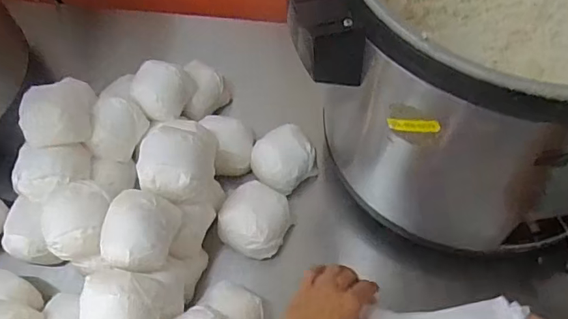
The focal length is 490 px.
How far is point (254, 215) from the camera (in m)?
0.59
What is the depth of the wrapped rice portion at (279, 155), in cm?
66.4
